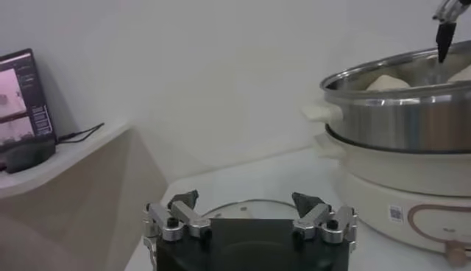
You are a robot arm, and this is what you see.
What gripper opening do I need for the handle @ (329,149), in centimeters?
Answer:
Approx. 2.9 centimeters
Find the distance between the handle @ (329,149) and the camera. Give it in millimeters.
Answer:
Approx. 367 millimeters
